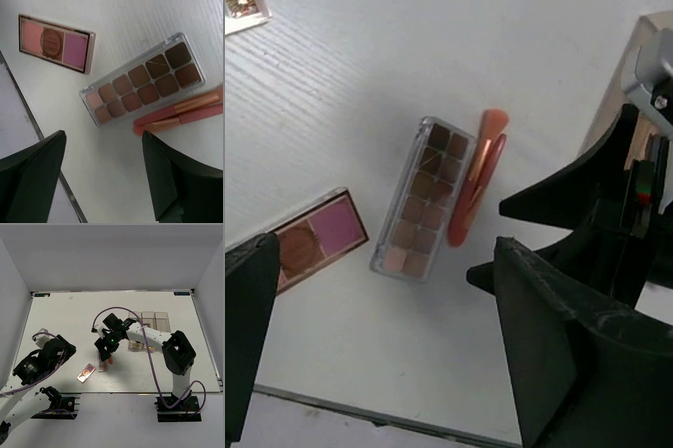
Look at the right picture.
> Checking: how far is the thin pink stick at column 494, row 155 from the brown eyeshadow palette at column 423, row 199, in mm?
roughly 78 millimetres
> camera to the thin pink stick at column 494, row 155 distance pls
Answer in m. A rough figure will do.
It's about 0.42 metres away.
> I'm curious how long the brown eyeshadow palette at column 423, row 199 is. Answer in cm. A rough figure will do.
13 centimetres end to end.
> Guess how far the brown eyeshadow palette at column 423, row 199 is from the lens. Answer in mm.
Its depth is about 392 millimetres.
